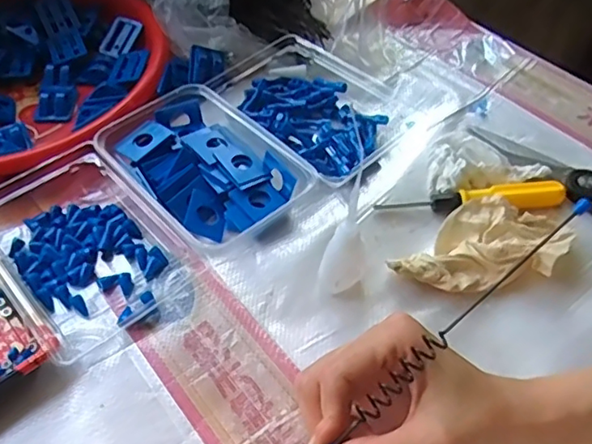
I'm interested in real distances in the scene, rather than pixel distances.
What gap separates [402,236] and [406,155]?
9.1 cm

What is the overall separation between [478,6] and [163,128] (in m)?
1.397

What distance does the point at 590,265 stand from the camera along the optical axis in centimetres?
42.9

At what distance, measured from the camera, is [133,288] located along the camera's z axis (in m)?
0.418

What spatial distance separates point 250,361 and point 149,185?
165 millimetres

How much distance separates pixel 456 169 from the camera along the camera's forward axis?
1.510 feet

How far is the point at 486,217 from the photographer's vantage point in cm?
44.6

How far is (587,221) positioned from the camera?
45.4 cm

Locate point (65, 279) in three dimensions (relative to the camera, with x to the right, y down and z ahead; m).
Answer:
(-0.170, 0.042, 0.418)

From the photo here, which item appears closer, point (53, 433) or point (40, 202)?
point (53, 433)

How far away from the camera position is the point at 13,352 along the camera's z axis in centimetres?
38.1

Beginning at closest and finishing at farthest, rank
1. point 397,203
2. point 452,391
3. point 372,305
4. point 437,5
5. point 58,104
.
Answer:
point 452,391 → point 372,305 → point 397,203 → point 58,104 → point 437,5

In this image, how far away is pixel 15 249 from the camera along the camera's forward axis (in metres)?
0.433

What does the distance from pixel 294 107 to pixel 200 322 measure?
235mm

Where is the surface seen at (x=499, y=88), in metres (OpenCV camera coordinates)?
(0.194, -0.127, 0.565)

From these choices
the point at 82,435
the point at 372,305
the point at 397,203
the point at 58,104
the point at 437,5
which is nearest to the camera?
the point at 82,435

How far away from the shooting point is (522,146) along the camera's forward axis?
0.510 m

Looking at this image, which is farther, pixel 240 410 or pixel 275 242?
pixel 275 242

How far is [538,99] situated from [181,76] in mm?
339

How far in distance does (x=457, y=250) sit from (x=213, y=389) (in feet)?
0.647

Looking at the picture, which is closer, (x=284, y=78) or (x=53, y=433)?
(x=53, y=433)

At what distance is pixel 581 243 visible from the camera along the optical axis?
440 millimetres

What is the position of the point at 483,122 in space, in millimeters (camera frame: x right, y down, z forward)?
(169, -90, 533)
